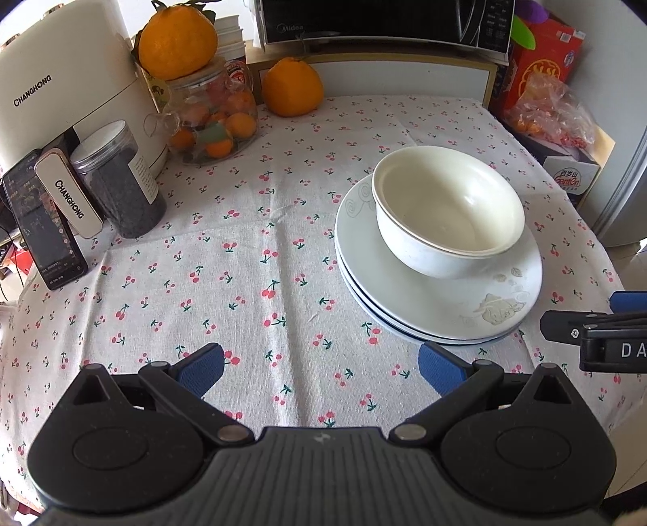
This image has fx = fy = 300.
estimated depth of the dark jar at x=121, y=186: 9.6in
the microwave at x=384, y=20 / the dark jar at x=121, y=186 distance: 17.3in
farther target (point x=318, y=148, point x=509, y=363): Point x=318, y=148
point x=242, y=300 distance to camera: 9.4in
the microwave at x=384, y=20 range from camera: 13.2in
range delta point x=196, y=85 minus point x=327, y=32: -2.6in
